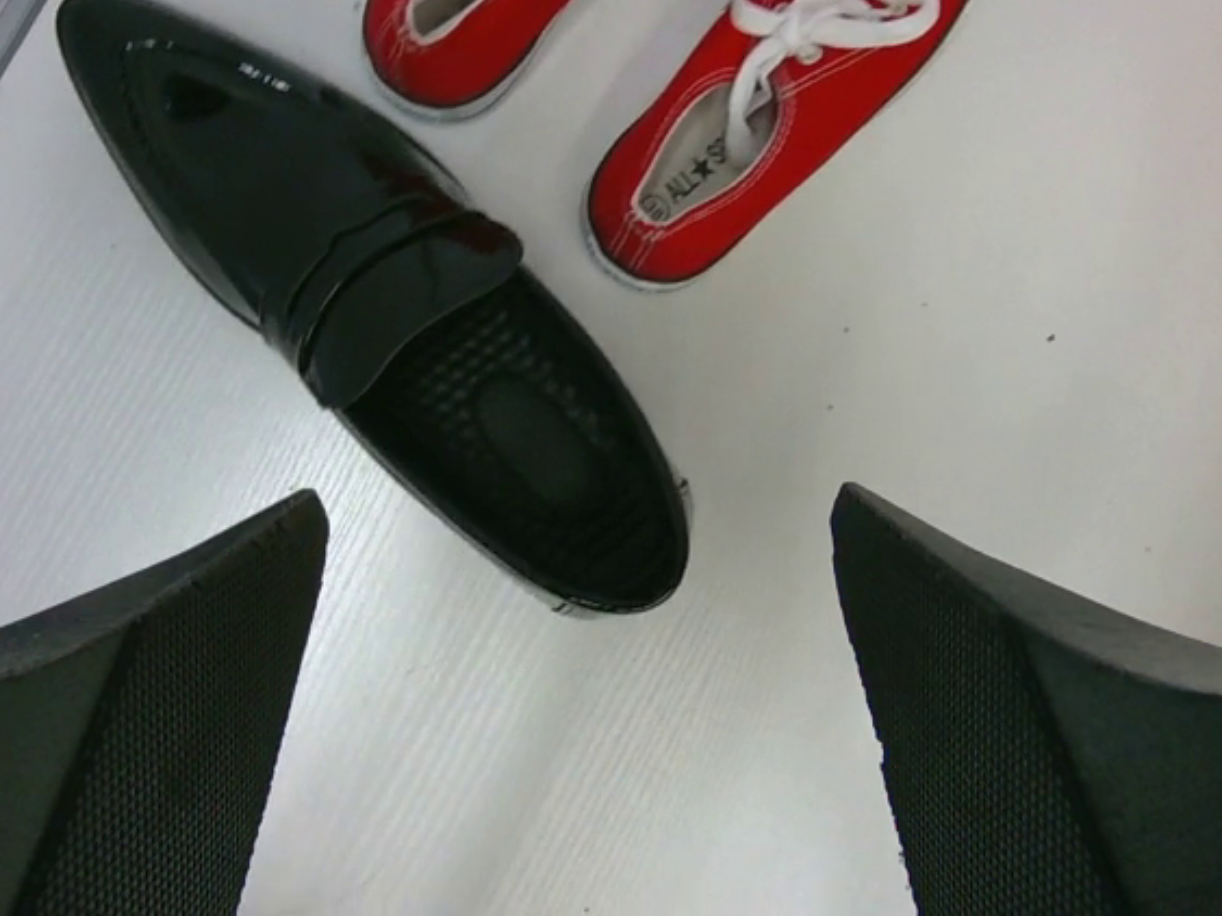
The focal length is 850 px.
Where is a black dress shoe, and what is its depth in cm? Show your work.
Pixel: (296, 200)
Edge pixels: (296, 370), (464, 197)
Size in pixels = √((464 − 296)² + (370 − 197)²) = 241 px
Real size ≈ 8.3 cm
Depth = focal length × real size ÷ size in pixels = 850 × 8.3 ÷ 241 = 29.3 cm
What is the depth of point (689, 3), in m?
0.37
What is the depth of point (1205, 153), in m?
0.41
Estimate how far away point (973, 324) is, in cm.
38.6
